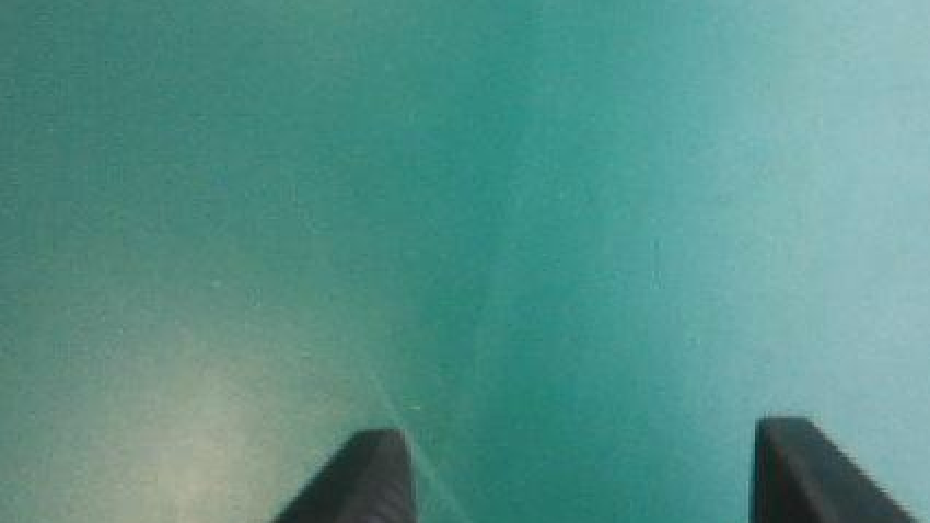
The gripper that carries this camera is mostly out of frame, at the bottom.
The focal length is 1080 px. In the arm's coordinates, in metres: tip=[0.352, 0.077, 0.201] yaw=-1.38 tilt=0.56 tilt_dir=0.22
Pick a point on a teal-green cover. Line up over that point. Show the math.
Teal-green cover: pixel (863, 77)
Where the gripper would land: (592, 465)
Offset right in the image ≈ 0.067 m
Offset up in the image ≈ 0.088 m
Image right, in the arm's axes = (cos(yaw), sin(yaw)) = (cos(-1.38), sin(-1.38)) = (0.190, -0.982)
Image up, in the arm's axes = (-sin(yaw), cos(yaw)) = (0.982, 0.190)
Move = offset right × image right + offset up × image up = 0.067 × (0.190, -0.982) + 0.088 × (0.982, 0.190) = (0.099, -0.049) m
New position = tip + move = (0.352, 0.077) + (0.099, -0.049) = (0.451, 0.028) m
Length of the move = √(0.099² + (-0.049)²) = 0.110 m
Lined up before the move (within 0.02 m)? 0.110 ≥ 0.02, so no
